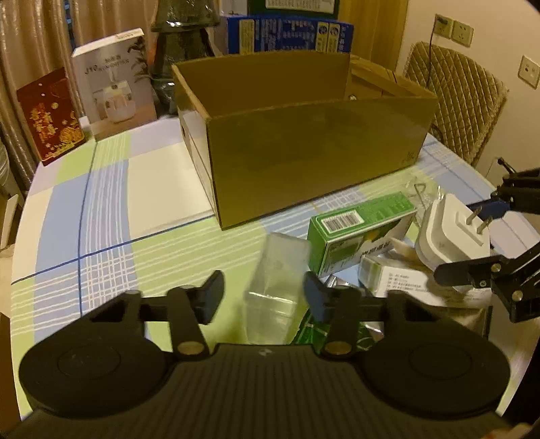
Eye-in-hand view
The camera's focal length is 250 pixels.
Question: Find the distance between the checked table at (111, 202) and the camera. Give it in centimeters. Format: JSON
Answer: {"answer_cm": 30.6}

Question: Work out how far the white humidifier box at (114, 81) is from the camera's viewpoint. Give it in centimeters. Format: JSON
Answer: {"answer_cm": 34.5}

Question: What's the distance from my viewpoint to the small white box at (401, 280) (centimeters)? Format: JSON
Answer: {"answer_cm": 16.7}

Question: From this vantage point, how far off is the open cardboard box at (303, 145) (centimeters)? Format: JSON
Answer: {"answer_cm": 25.5}

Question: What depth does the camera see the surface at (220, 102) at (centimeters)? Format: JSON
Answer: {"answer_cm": 39.3}

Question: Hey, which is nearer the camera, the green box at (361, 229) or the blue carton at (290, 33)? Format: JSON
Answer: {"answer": "green box"}

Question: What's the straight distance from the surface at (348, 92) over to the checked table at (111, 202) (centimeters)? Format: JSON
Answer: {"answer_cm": 47.0}

